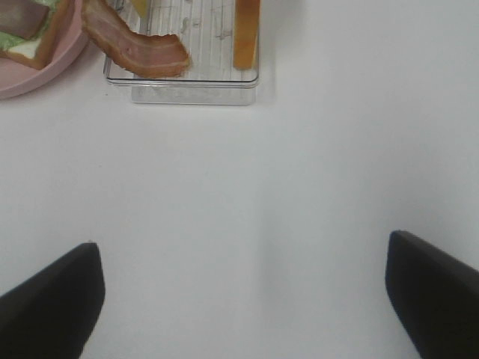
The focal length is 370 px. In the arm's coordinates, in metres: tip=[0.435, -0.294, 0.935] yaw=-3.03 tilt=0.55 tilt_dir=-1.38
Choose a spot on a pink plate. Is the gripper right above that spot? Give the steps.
Pink plate: at (19, 78)
Spot straight below the gripper: (244, 246)
Error right in the image ≈ -0.219 m
Error up in the image ≈ 0.157 m
Image right, in the arm's axes = (cos(yaw), sin(yaw)) = (cos(-3.03), sin(-3.03)) = (-0.994, -0.111)
Image up, in the arm's axes = (-sin(yaw), cos(yaw)) = (0.111, -0.994)
Move = error right · image right + error up · image up = -0.219 · (-0.994, -0.111) + 0.157 · (0.111, -0.994) = (0.235, -0.132) m
Target = tip + move = (0.435, -0.294) + (0.235, -0.132) = (0.670, -0.426) m
Length of the move = √(0.235² + (-0.132)²) = 0.270 m
Lined up (within 0.02 m)? 0.270 ≥ 0.02, so no
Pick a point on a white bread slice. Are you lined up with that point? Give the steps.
White bread slice: at (39, 60)
Spot straight below the gripper: (244, 246)
Error right in the image ≈ -0.197 m
Error up in the image ≈ 0.173 m
Image right, in the arm's axes = (cos(yaw), sin(yaw)) = (cos(-3.03), sin(-3.03)) = (-0.994, -0.111)
Image up, in the arm's axes = (-sin(yaw), cos(yaw)) = (0.111, -0.994)
Move = error right · image right + error up · image up = -0.197 · (-0.994, -0.111) + 0.173 · (0.111, -0.994) = (0.215, -0.150) m
Target = tip + move = (0.435, -0.294) + (0.215, -0.150) = (0.650, -0.444) m
Length of the move = √(0.215² + (-0.150)²) = 0.262 m
Lined up (within 0.02 m)? 0.262 ≥ 0.02, so no
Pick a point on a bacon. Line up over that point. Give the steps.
Bacon: at (157, 56)
Spot straight below the gripper: (244, 246)
Error right in the image ≈ -0.085 m
Error up in the image ≈ 0.181 m
Image right, in the arm's axes = (cos(yaw), sin(yaw)) = (cos(-3.03), sin(-3.03)) = (-0.994, -0.111)
Image up, in the arm's axes = (-sin(yaw), cos(yaw)) = (0.111, -0.994)
Move = error right · image right + error up · image up = -0.085 · (-0.994, -0.111) + 0.181 · (0.111, -0.994) = (0.105, -0.170) m
Target = tip + move = (0.435, -0.294) + (0.105, -0.170) = (0.540, -0.464) m
Length of the move = √(0.105² + (-0.170)²) = 0.200 m
Lined up before the move (within 0.02 m)? 0.200 ≥ 0.02, so no
